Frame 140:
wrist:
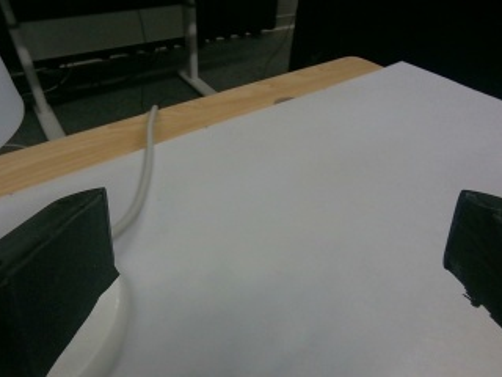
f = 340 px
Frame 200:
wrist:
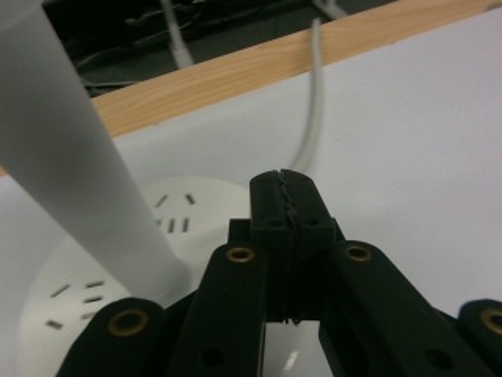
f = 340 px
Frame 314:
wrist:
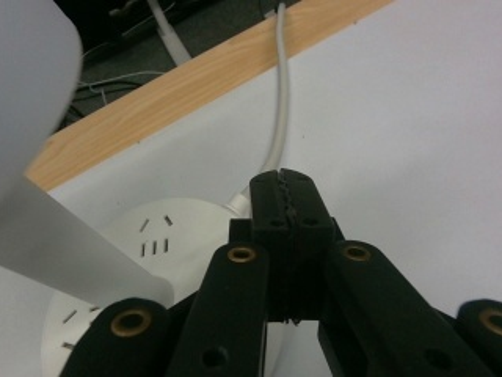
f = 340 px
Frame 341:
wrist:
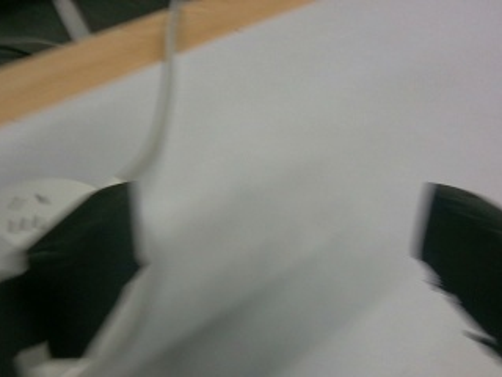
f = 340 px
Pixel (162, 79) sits 28 cm from the camera.
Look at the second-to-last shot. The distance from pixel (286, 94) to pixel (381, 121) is 7 cm.
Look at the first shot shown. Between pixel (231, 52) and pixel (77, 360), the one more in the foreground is pixel (77, 360).
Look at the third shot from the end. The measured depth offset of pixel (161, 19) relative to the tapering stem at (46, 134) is 149 cm.
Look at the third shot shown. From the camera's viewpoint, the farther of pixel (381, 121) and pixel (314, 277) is pixel (381, 121).
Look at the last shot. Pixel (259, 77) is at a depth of 28 cm.
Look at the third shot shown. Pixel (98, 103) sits 135 cm from the camera.
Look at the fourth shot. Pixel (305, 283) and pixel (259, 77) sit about 17 cm from each other.
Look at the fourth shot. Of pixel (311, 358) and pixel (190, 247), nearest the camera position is pixel (311, 358).
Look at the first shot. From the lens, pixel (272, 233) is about 28 cm away.
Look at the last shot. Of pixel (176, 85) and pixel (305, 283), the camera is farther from pixel (176, 85).
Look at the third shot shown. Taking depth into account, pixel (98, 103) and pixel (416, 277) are 142 cm apart.
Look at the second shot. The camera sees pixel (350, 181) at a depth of 19 cm.
